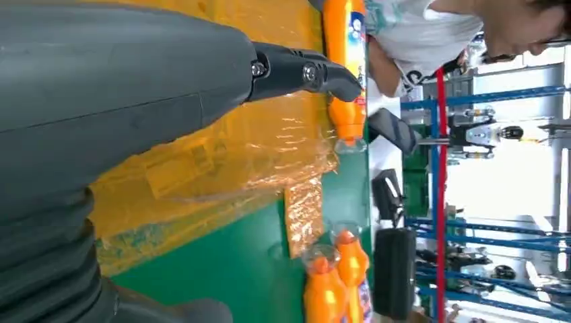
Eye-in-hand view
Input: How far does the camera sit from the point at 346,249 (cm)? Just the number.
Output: 53.9
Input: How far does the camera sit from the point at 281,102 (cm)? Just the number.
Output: 41.4
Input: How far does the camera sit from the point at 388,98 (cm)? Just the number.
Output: 97.9
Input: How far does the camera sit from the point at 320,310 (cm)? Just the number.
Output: 44.2
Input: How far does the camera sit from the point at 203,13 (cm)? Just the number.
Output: 28.6
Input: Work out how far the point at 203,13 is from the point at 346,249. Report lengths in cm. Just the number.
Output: 44.5
